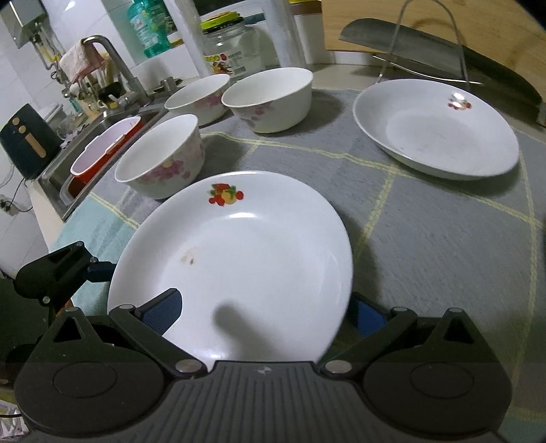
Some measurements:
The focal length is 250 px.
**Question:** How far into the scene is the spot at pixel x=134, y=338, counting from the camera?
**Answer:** about 64 millimeters

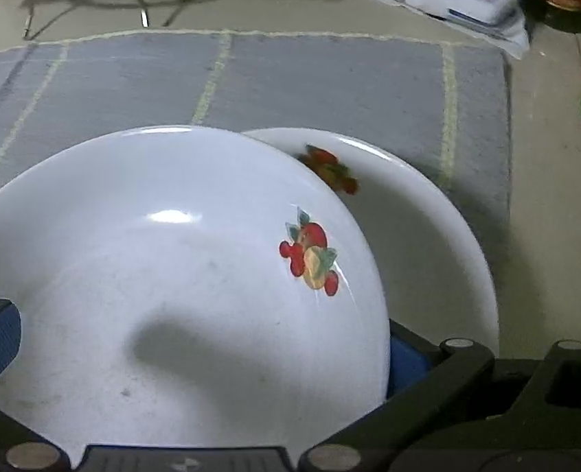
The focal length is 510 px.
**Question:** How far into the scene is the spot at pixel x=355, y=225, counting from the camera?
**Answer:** about 134 millimeters

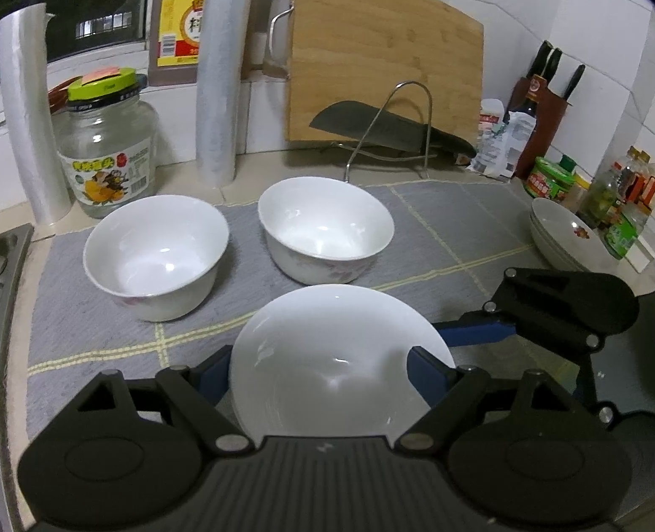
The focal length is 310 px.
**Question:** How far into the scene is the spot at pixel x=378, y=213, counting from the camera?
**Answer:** about 270 millimeters

